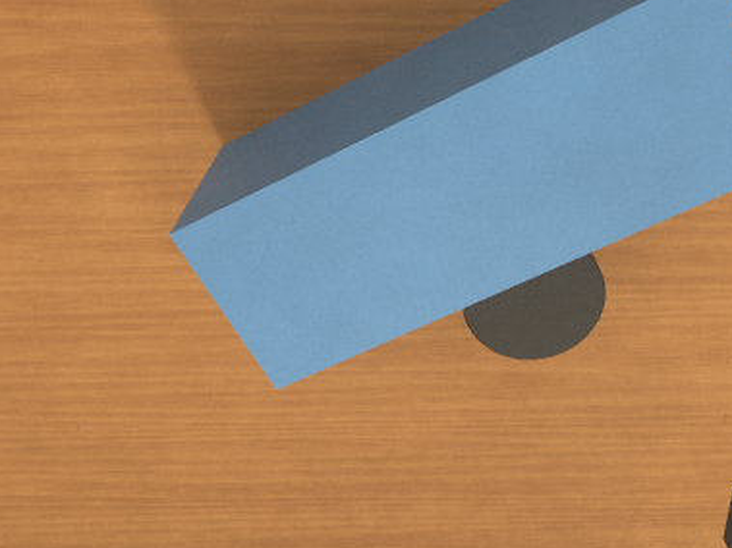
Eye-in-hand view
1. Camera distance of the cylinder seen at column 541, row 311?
Roughly 26.4 cm from the viewpoint.
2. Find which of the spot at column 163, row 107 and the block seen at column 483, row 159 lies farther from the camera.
It would be the spot at column 163, row 107.
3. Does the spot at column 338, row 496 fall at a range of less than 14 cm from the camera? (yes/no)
No.
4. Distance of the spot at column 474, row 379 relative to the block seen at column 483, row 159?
Best guess: 12.7 cm.
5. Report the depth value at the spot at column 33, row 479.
Around 33.7 cm.
